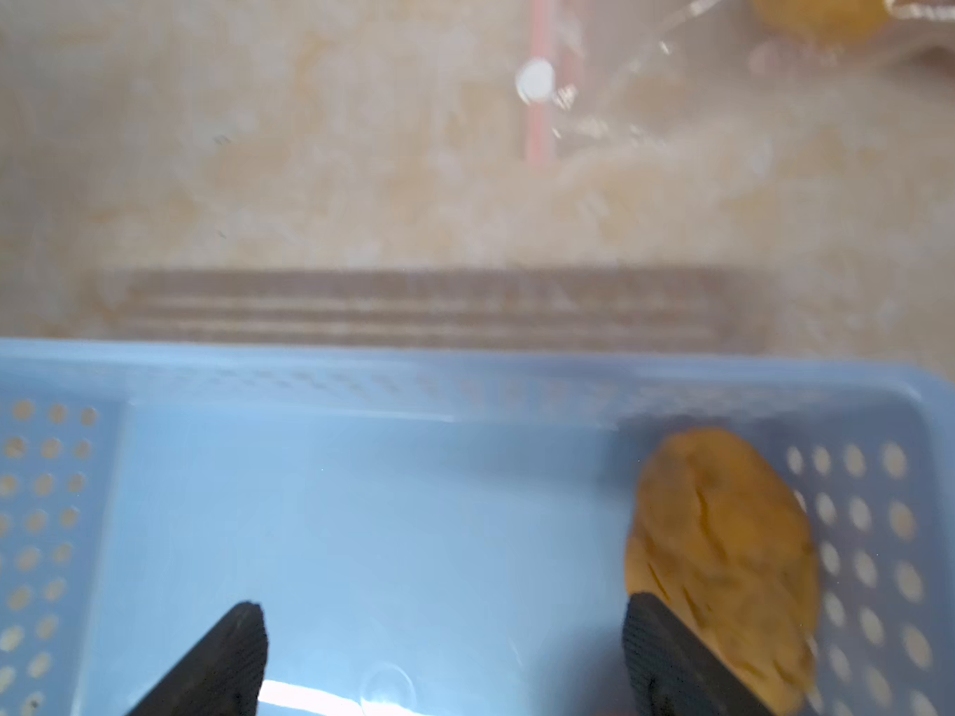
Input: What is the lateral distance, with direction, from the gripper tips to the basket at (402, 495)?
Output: left by 0.8 in
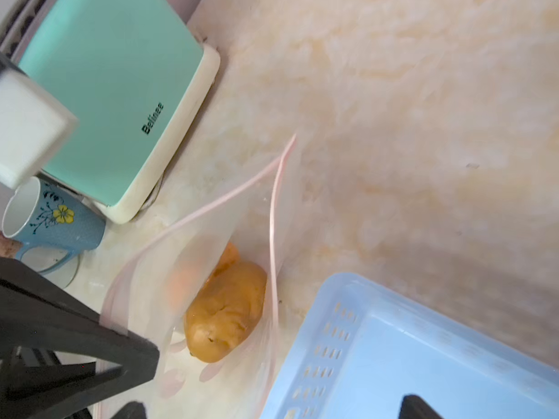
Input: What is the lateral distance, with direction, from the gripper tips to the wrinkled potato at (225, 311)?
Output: left by 1.6 in
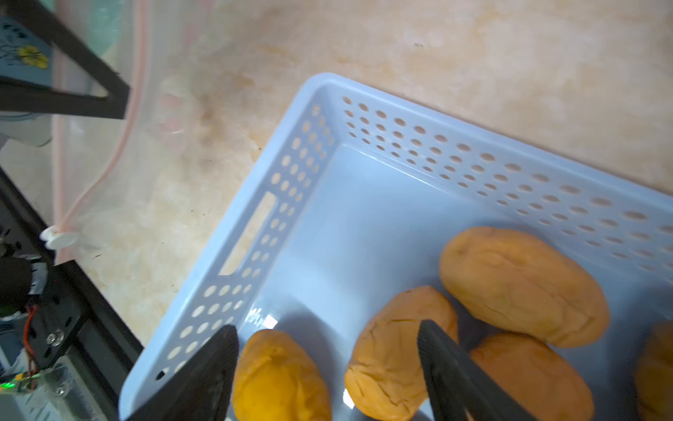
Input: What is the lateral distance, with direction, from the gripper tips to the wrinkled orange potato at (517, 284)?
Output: right by 4.4 in
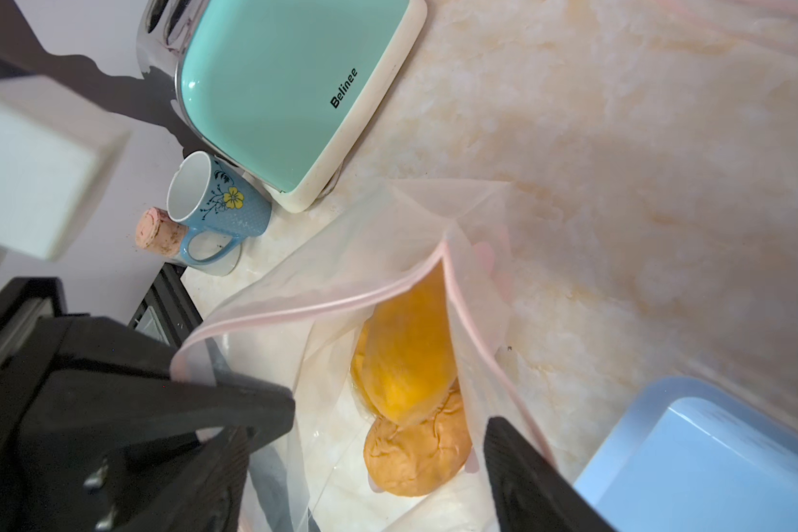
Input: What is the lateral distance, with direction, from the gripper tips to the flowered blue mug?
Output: left by 6.7 in
